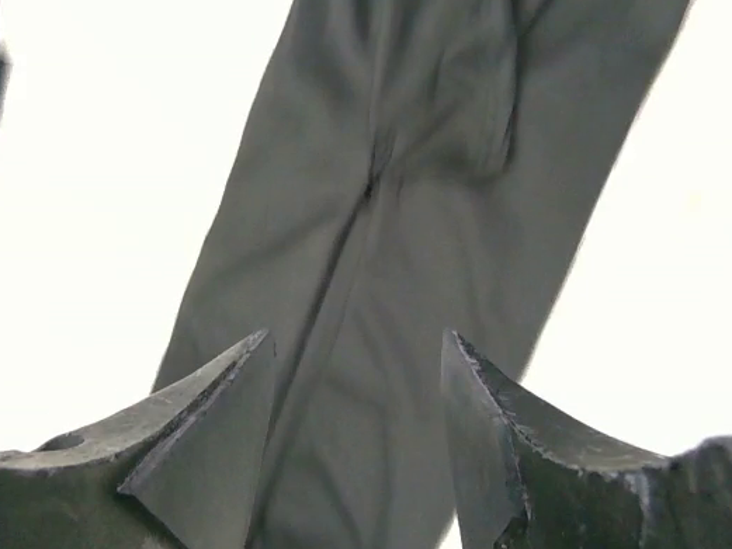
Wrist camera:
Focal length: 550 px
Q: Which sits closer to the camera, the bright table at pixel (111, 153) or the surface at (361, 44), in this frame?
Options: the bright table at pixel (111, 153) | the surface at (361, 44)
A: the surface at (361, 44)
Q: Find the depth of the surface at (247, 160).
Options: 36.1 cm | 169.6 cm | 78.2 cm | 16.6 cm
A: 36.1 cm
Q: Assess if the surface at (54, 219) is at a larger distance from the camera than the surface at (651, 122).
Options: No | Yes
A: Yes
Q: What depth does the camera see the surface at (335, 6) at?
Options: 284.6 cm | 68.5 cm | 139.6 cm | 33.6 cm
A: 33.6 cm
